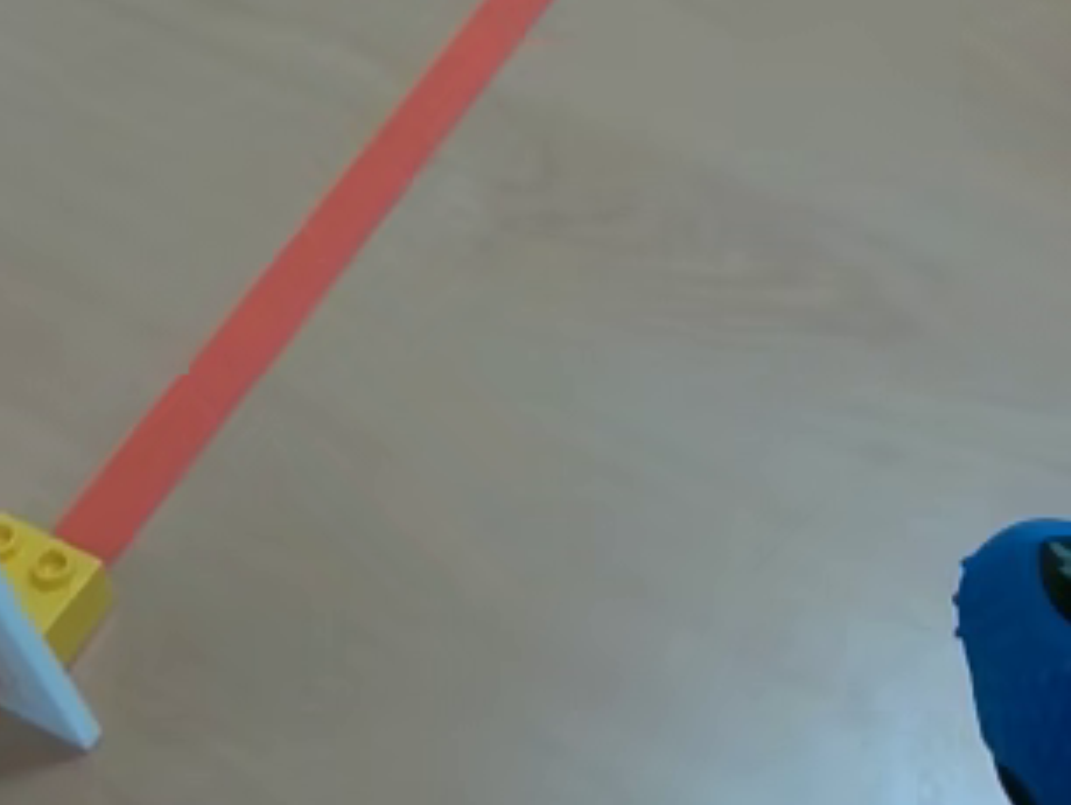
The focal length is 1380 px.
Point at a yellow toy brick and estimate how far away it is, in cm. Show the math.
Location: (64, 586)
Endpoints: (8, 514), (94, 629)
Apparent size = √((94 − 8)² + (629 − 514)²) = 144 px
True size ≈ 3.6 cm
Distance = focal length × true size ÷ apparent size = 1380 × 3.6 ÷ 144 = 34.5 cm
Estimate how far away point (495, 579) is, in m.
0.36
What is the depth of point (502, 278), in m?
0.41
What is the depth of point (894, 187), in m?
0.42
